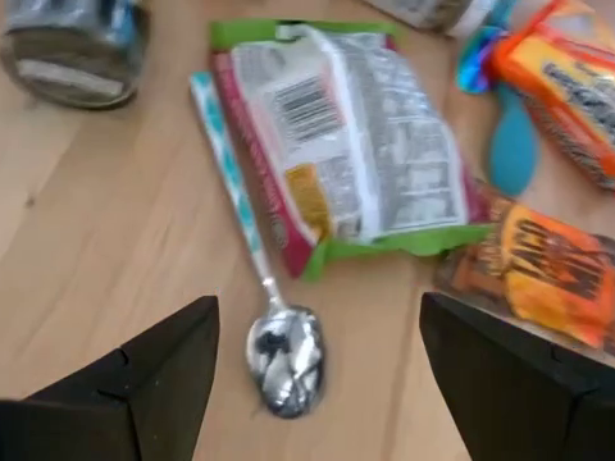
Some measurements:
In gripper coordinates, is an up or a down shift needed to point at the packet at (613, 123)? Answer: The gripper should go up.
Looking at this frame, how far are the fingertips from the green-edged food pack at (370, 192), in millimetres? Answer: About 96 millimetres.
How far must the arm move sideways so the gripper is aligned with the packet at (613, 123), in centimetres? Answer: Maybe 20.3 centimetres right.
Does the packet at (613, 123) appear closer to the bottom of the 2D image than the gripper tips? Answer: No.
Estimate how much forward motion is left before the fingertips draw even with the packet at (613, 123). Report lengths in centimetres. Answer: About 17.6 centimetres along the axis.
